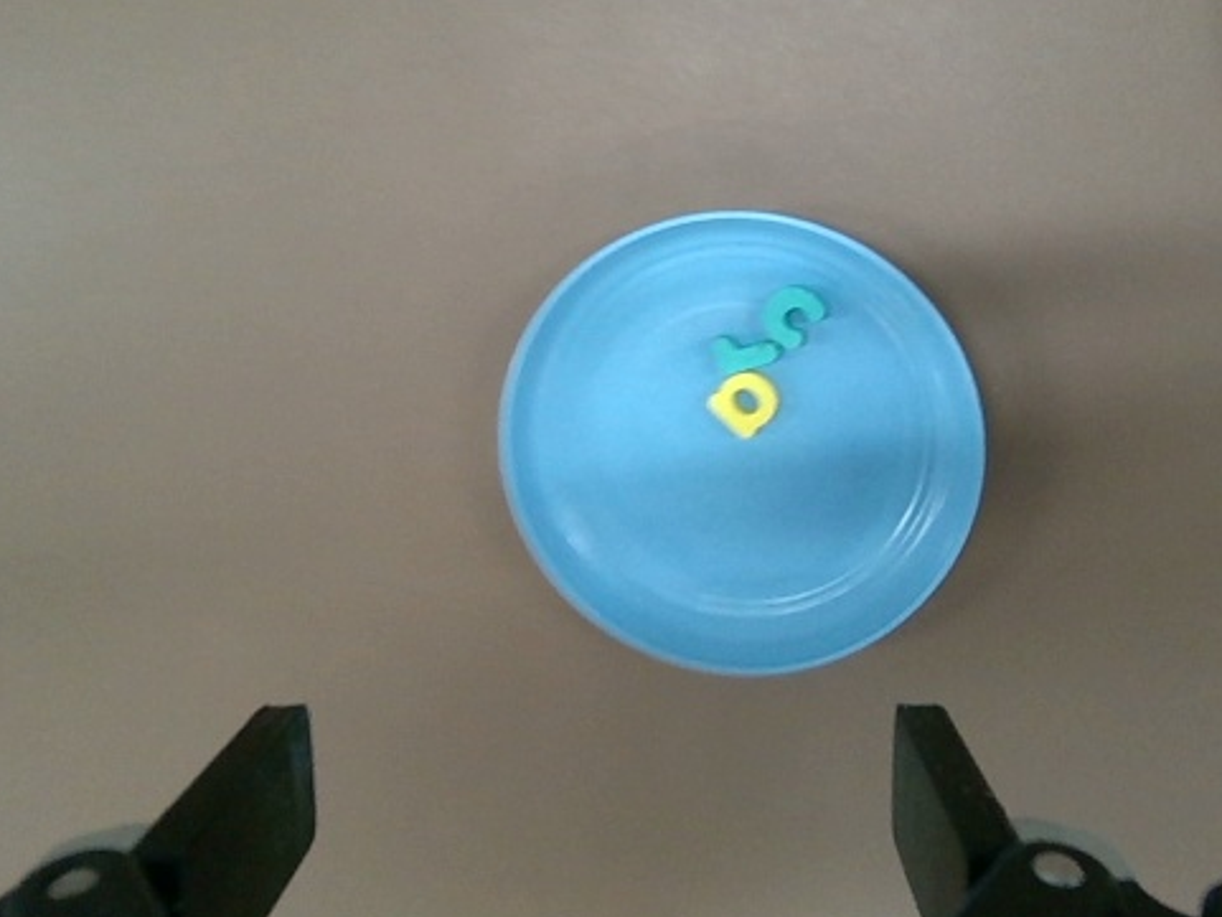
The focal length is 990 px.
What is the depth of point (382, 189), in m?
0.42
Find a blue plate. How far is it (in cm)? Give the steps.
Location: (730, 552)
Endpoints: (501, 443), (981, 443)
Span in pixels = 981 - 501 = 480 px
True span ≈ 19.6 cm
Distance from the camera = focal length * true span / span in pixels = 990 * 19.6 / 480 = 40.4 cm
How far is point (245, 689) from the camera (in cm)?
48.5
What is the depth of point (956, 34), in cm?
37.9
